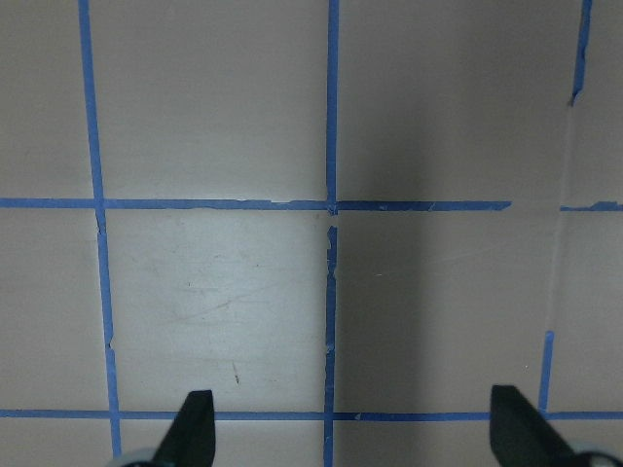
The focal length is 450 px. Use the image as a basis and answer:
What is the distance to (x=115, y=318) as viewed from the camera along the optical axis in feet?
1.606

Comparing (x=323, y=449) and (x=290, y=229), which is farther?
(x=323, y=449)

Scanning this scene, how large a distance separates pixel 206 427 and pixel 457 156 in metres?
0.396

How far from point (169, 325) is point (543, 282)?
40.7cm

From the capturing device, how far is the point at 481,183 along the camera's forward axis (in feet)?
1.530

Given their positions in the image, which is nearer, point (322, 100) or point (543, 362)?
point (322, 100)

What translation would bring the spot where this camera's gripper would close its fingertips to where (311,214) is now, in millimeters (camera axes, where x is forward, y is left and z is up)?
(311, 15, 79)

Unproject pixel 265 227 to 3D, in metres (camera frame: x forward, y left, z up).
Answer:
(0.473, 0.051, 0.009)

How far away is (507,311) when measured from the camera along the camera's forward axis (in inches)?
19.34

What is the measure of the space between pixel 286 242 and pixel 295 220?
26mm

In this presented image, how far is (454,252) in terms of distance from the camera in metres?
0.479

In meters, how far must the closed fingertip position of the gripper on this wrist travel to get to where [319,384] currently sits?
0.362

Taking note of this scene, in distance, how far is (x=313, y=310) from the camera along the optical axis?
490 mm

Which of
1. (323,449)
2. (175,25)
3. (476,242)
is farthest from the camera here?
(323,449)

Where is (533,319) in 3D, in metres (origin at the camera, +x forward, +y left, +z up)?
(0.493, -0.240, -0.092)

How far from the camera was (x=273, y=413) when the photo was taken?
0.510m

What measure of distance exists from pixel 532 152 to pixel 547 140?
18 mm

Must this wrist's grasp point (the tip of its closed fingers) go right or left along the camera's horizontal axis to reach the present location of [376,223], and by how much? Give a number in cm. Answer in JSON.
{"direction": "right", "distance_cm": 5.3}

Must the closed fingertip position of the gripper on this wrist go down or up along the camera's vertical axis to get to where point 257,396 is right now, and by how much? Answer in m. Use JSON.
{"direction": "down", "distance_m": 0.124}

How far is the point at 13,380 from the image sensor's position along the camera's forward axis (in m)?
0.502

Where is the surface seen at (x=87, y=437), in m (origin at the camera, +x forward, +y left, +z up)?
(0.514, 0.259, -0.231)

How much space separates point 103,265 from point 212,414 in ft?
1.263

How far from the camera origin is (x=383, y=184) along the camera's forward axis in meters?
0.466

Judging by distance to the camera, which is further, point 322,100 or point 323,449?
point 323,449

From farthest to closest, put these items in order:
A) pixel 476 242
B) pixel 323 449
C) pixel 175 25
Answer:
pixel 323 449, pixel 476 242, pixel 175 25

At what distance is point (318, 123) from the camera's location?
45.5cm

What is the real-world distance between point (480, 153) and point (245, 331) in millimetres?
310
